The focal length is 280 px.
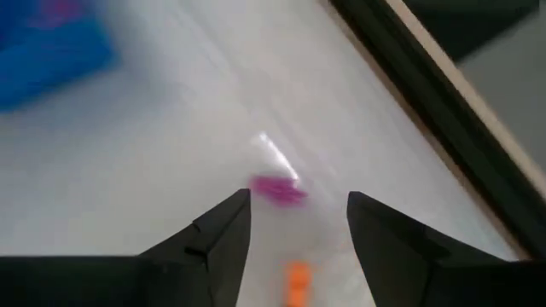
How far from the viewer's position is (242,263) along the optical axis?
0.296 ft

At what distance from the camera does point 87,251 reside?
0.590ft

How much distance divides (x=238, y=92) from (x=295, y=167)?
0.225 ft

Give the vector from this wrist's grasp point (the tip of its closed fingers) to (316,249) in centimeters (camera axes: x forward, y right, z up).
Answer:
(7.8, 1.8, -4.6)

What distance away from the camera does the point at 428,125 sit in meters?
0.20

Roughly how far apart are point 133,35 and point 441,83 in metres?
0.23

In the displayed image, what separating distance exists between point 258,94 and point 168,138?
7.2 centimetres

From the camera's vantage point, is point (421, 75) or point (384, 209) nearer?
point (384, 209)

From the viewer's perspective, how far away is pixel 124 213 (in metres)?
0.18

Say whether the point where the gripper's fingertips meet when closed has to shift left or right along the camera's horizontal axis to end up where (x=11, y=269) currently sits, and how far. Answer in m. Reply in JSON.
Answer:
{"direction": "left", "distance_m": 0.044}

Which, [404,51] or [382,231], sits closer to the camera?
[382,231]

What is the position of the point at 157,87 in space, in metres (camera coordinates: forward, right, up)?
(0.197, -0.083, 0.048)

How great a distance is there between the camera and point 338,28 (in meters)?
0.22

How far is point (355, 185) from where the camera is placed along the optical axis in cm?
19.6

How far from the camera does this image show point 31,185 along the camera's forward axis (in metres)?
0.18

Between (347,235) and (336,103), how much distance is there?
0.10m

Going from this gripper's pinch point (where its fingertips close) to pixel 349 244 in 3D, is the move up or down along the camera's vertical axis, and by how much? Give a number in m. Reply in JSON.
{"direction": "down", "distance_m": 0.043}

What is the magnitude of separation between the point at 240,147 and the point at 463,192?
0.541 feet

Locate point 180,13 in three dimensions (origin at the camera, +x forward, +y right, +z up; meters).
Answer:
(0.205, -0.070, 0.106)

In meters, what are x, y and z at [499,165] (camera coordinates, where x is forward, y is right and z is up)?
(0.194, 0.160, -0.008)

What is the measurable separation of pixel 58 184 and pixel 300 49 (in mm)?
196

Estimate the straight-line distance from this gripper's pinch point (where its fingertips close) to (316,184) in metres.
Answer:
0.09

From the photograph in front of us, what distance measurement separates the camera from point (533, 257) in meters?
0.19

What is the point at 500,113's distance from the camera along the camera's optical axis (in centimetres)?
20.5
